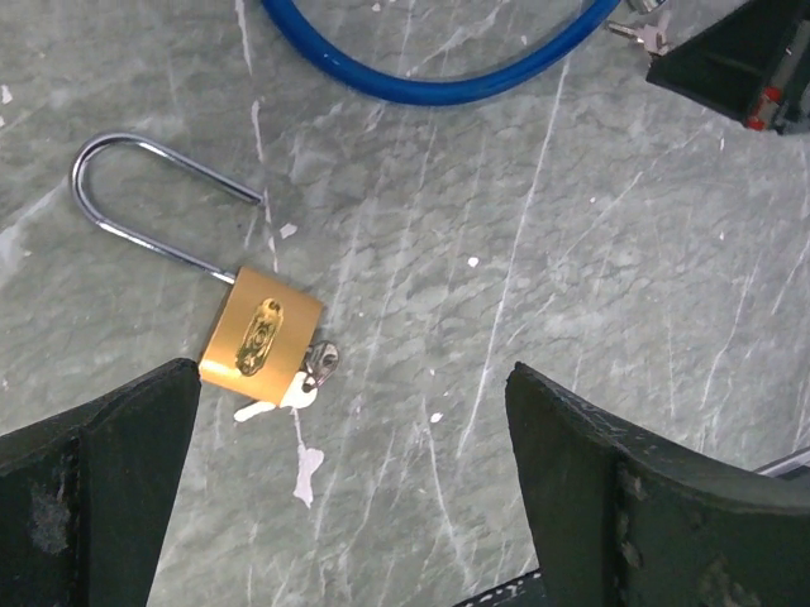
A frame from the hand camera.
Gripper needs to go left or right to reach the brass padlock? left
